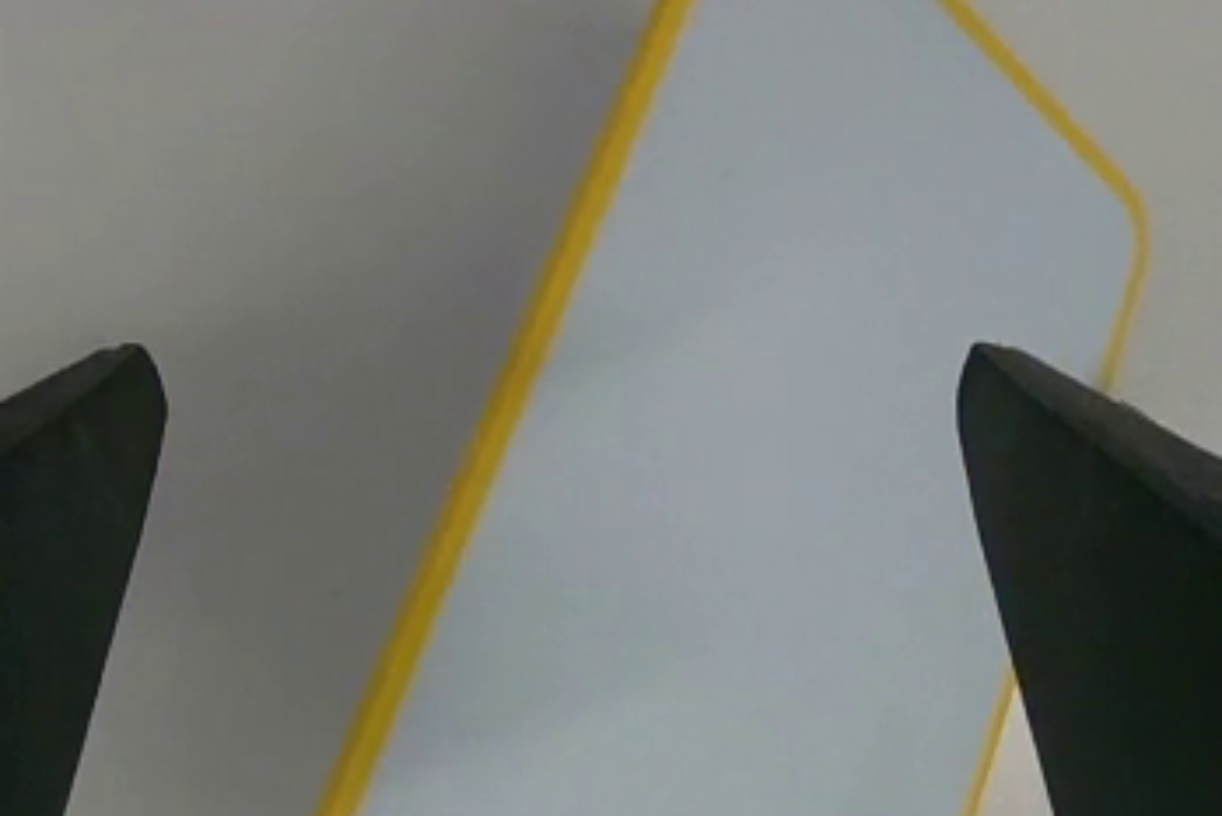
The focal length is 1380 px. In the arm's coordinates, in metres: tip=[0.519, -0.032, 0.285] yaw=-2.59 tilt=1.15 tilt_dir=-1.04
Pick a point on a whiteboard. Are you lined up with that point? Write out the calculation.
Whiteboard: at (670, 754)
Where the gripper would land if it went straight down: (521, 472)
Gap right in the image: about 0.036 m
Gap up in the image: about -0.058 m
Image right, in the arm's axes = (cos(yaw), sin(yaw)) = (cos(-2.59), sin(-2.59)) = (-0.852, -0.524)
Image up, in the arm's axes = (-sin(yaw), cos(yaw)) = (0.524, -0.852)
Move = gap right * image right + gap up * image up = 0.036 * (-0.852, -0.524) + (-0.058) * (0.524, -0.852) = (-0.061, 0.031) m
New position = tip + move = (0.519, -0.032) + (-0.061, 0.031) = (0.458, -0.001) m
Length of the move = sqrt((-0.061)^2 + 0.031^2) = 0.068 m
Lined up (within 0.02 m)? 0.068 >= 0.02, so no
